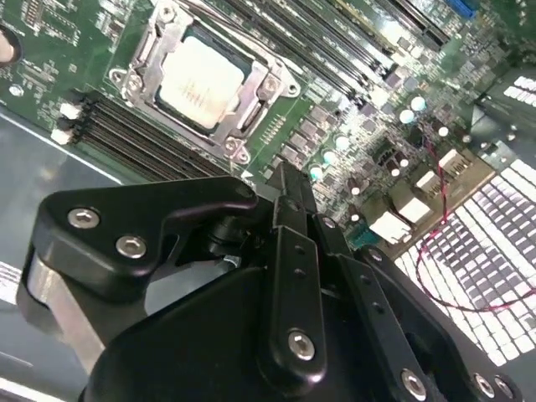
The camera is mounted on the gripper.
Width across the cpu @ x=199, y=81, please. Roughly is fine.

5 cm.

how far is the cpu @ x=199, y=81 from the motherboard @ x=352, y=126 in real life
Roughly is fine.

10 cm.

